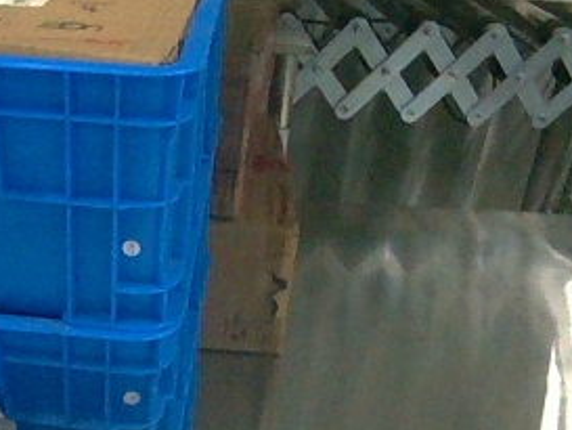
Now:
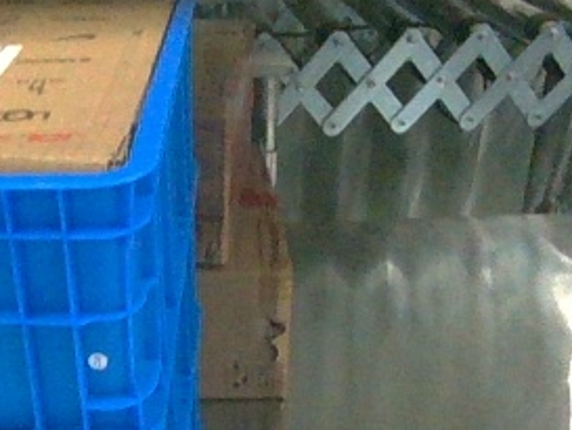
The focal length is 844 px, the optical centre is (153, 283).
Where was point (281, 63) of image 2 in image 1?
[301, 44]
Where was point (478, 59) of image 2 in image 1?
[490, 57]
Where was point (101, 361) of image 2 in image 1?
[134, 249]
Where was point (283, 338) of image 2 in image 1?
[284, 295]
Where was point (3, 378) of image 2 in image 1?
[42, 258]
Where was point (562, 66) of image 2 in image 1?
[570, 71]
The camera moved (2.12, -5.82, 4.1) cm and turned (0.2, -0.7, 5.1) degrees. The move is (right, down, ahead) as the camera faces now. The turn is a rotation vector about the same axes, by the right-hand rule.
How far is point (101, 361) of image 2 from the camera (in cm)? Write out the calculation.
Match in image 1: (134, 249)
Lens distortion: small
With the camera's turn undone = (134, 249) rotated by (-0.2, 0.7, -5.1) degrees = (141, 253)
Disparity in y = 253 - 361 = -108 px
Pixels from centre = 253 - 283 = -30 px
Depth = (focal length * move down - pixels from centre * move ahead) / disparity = (844 * (-5.82) - (-30) * 4.1) / (-108) = (-4912.08 - (-123)) / (-108) = -4789.08 / (-108) = 44.3 cm
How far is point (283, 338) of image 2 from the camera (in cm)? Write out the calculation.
Match in image 1: (284, 295)
Lens distortion: small
With the camera's turn undone = (284, 295) rotated by (-0.2, 0.7, -5.1) degrees = (295, 286)
Disparity in y = 286 - 338 = -52 px
Pixels from centre = 286 - 283 = 3 px
Depth = (focal length * move down - pixels from centre * move ahead) / disparity = (844 * (-5.82) - 3 * 4.1) / (-52) = (-4912.08 - 12.3) / (-52) = -4924.38 / (-52) = 94.7 cm
